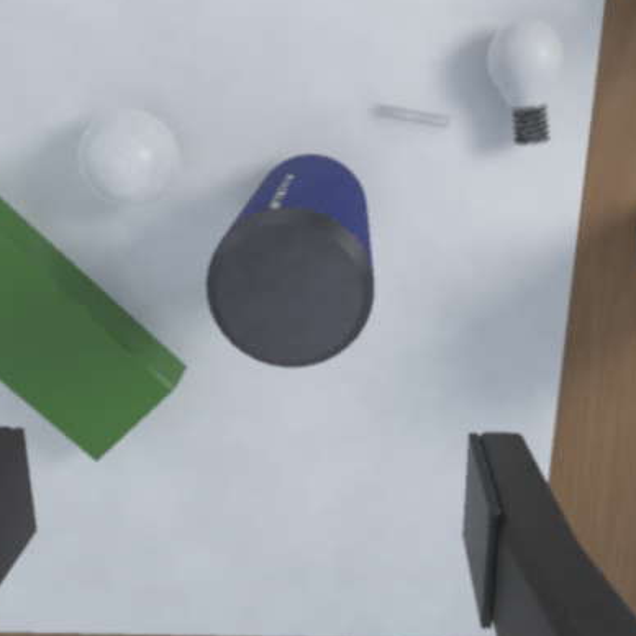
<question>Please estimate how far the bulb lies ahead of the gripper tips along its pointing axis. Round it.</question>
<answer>roughly 21 centimetres</answer>
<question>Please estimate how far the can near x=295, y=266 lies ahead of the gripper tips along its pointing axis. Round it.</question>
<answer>roughly 11 centimetres</answer>
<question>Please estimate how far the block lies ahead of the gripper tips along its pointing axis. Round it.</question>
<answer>roughly 21 centimetres</answer>
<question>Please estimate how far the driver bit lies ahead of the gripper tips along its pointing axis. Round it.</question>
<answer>roughly 24 centimetres</answer>
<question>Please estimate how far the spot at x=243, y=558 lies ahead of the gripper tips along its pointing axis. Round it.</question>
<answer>roughly 24 centimetres</answer>
